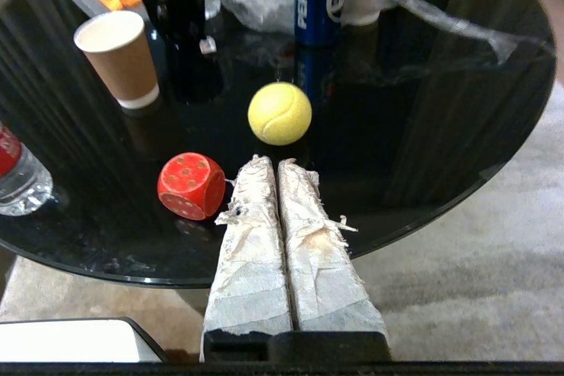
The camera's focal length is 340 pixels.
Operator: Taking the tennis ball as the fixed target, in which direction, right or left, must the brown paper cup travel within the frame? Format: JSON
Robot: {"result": "right"}
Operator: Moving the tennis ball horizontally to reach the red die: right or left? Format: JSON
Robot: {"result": "left"}
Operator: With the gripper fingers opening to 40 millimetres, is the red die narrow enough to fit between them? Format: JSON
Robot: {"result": false}
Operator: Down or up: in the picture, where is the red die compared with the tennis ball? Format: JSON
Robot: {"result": "down"}
